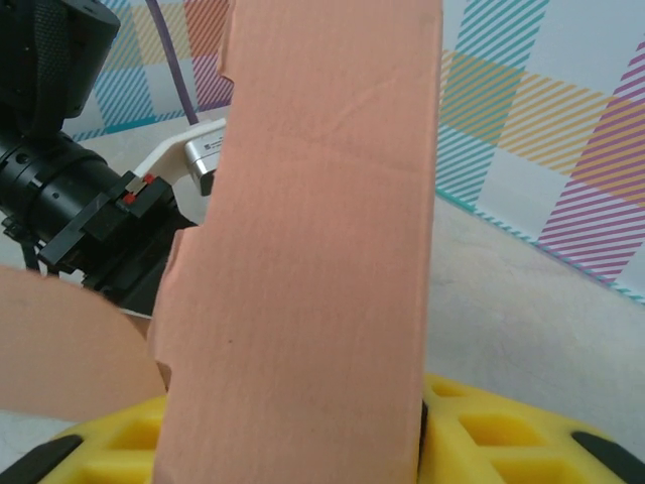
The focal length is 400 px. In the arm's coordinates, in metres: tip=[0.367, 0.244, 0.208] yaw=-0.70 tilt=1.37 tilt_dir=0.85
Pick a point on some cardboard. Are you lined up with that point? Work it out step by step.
Cardboard: at (287, 332)
Where the gripper would land if lowered straight down: (324, 392)
Offset right in the image ≈ -0.008 m
Offset up in the image ≈ -0.013 m, ignoring height (the point only appears above the landing spot because of the viewpoint)
Image right, in the arm's axes = (cos(yaw), sin(yaw)) = (cos(-0.70), sin(-0.70)) = (0.765, -0.644)
Image up, in the arm's axes = (-sin(yaw), cos(yaw)) = (0.644, 0.765)
Move = offset right · image right + offset up · image up = -0.008 · (0.765, -0.644) + (-0.013) · (0.644, 0.765) = (-0.014, -0.005) m
Goal = tip + move = (0.367, 0.244) + (-0.014, -0.005) = (0.353, 0.239) m
Length of the move = √((-0.014)² + (-0.005)²) = 0.015 m
Lined up (within 0.02 m)? 0.015 < 0.02, so yes
